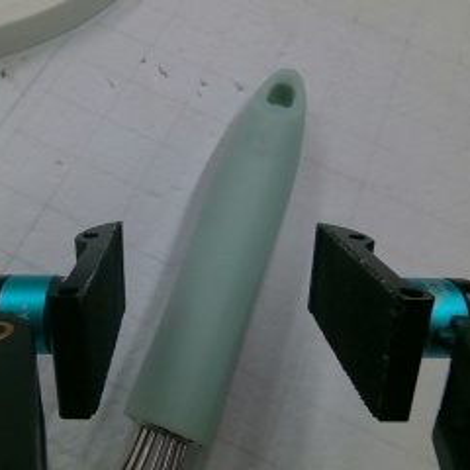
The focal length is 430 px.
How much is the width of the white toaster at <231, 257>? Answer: Not visible
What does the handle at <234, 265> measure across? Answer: About 2.3 cm
